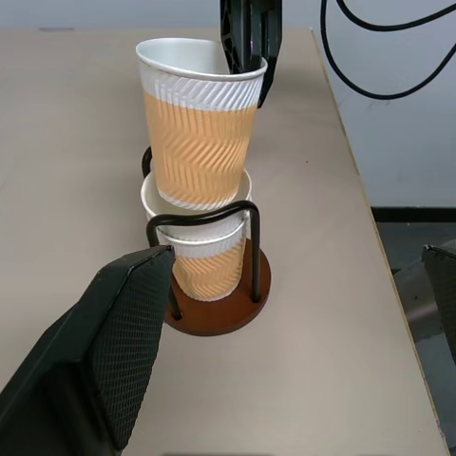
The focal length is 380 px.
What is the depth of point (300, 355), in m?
0.284
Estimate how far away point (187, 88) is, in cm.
18.1
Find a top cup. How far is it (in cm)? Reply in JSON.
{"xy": [201, 106], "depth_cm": 18.7}
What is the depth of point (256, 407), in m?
0.260
